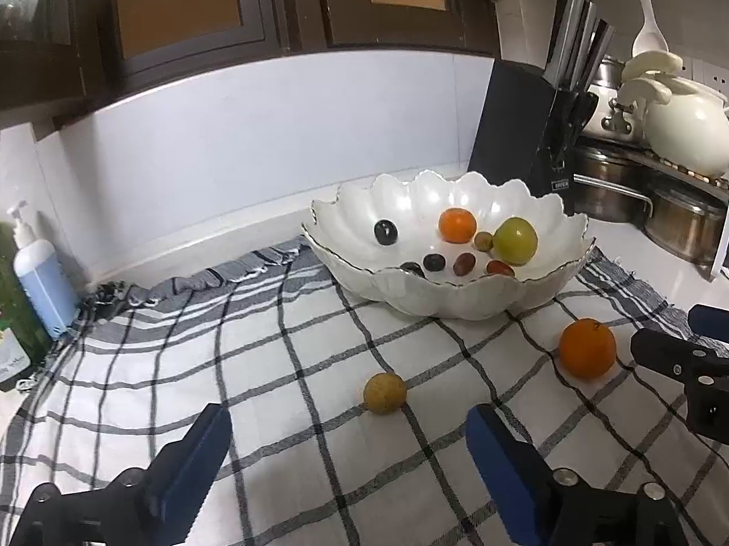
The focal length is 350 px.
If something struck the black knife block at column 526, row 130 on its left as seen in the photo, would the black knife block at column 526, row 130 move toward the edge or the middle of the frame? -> the edge
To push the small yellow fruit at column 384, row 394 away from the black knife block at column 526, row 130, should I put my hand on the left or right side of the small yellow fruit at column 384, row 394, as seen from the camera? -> right
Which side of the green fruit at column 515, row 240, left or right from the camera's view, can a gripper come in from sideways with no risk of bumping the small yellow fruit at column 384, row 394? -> right
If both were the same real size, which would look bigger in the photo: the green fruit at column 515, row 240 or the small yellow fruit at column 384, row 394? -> the small yellow fruit
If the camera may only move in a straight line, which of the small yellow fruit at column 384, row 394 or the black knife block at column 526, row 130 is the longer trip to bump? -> the black knife block
